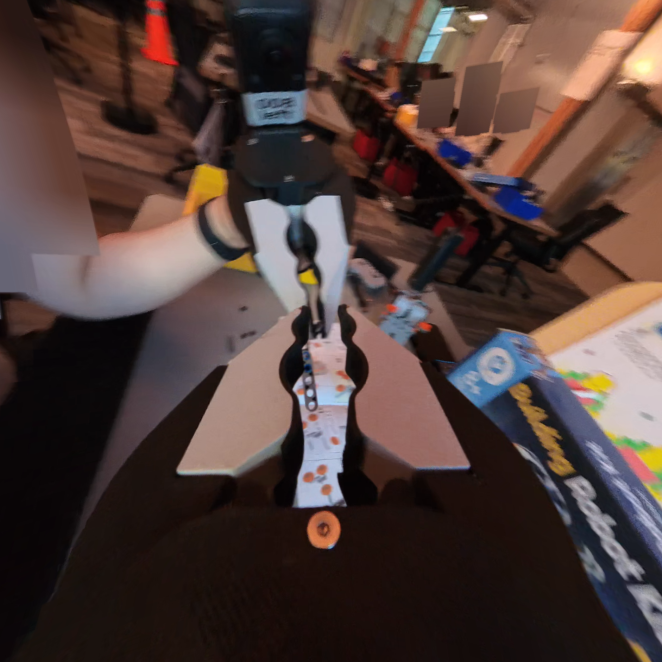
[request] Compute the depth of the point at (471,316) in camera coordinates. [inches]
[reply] Around 91.8 in.
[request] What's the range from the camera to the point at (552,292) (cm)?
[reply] It's about 350.5 cm away.
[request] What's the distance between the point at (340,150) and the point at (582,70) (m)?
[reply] Approximately 2.632 m.
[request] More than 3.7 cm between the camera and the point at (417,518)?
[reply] yep
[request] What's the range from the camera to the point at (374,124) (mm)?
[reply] 4163 mm.
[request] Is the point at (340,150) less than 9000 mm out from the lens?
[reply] yep
